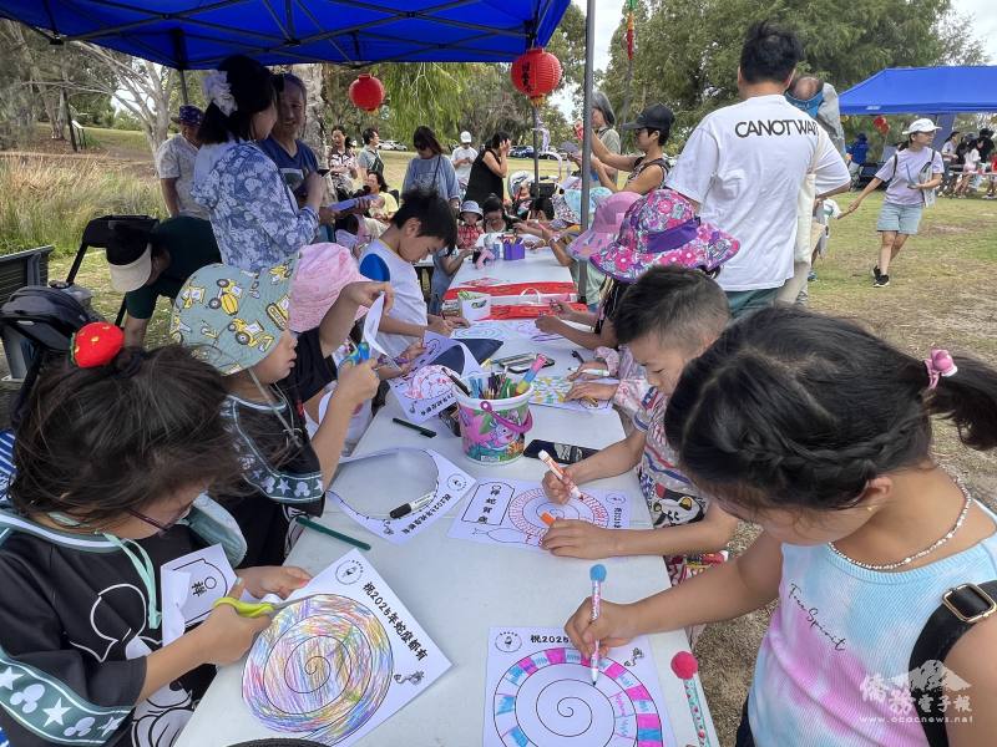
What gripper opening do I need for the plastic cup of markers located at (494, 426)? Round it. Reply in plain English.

The plastic cup of markers located at (494, 426) measures 12 cm across.

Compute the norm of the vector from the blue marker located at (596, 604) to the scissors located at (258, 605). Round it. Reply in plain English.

The Euclidean distance from the blue marker located at (596, 604) to the scissors located at (258, 605) measures 39 cm.

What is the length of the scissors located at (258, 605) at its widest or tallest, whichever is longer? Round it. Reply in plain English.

In the real world, the longest dimension of the scissors located at (258, 605) is about 12 cm.

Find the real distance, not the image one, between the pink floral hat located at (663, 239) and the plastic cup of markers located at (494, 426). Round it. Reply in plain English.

The 3D distance between the pink floral hat located at (663, 239) and the plastic cup of markers located at (494, 426) comes to 61 cm.

